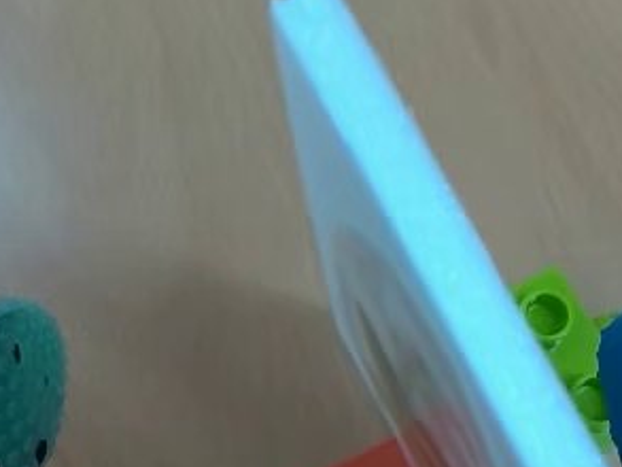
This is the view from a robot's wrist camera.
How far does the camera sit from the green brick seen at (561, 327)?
The estimated depth of the green brick seen at (561, 327) from the camera is 14.3 cm.
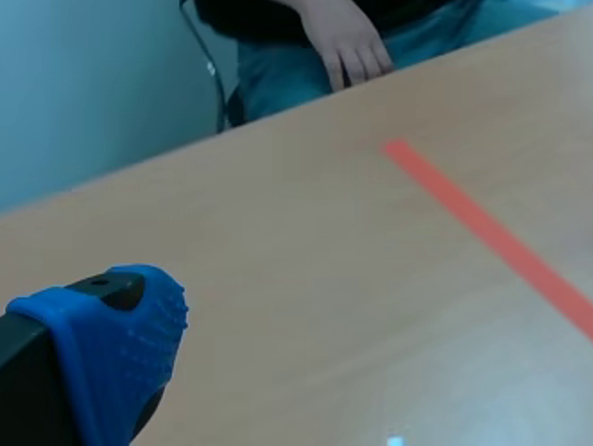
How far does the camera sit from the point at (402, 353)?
The estimated depth of the point at (402, 353) from the camera is 38.2 cm.
